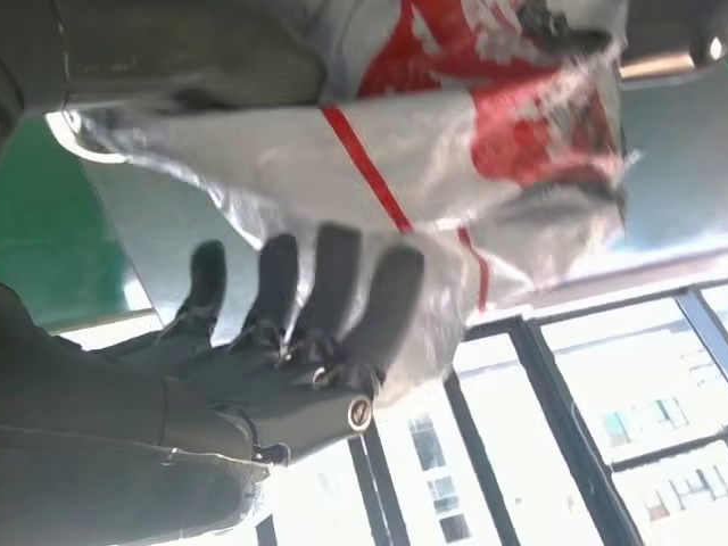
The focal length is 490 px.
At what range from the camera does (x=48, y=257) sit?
1.249 ft

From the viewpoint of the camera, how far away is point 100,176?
0.913 ft

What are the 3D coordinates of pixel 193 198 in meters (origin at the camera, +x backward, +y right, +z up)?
(-0.322, -0.115, 0.050)

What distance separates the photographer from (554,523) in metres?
2.112

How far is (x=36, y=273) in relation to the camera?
39.5cm

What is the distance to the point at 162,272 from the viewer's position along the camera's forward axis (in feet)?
1.252

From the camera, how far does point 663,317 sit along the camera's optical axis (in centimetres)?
254.6

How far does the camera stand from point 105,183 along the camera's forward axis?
0.284 m

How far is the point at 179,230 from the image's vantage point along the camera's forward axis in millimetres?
344

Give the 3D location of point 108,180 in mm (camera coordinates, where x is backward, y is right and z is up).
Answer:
(-282, -154, 56)

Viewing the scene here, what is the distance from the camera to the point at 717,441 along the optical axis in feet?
7.377

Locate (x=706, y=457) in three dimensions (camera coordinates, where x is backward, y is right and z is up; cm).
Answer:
(-223.6, 148.6, -80.6)
